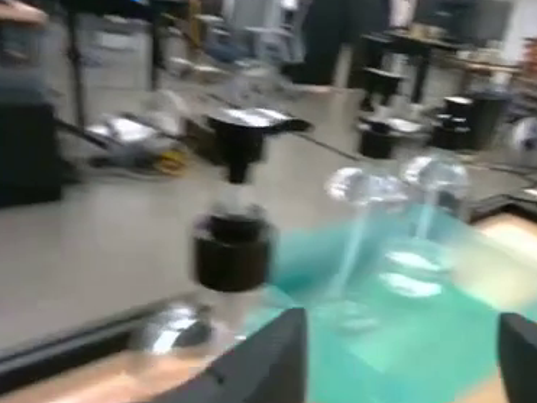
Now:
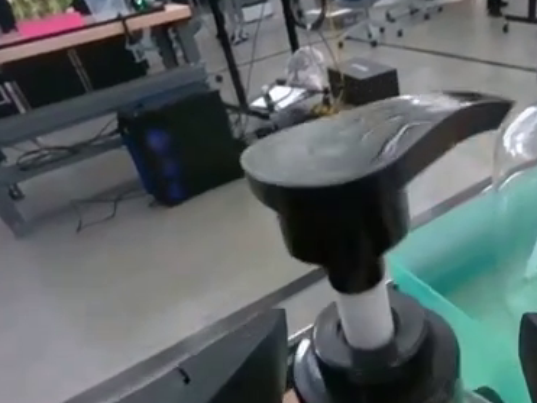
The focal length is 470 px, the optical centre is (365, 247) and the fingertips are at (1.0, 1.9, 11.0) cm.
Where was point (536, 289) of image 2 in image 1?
[335, 304]
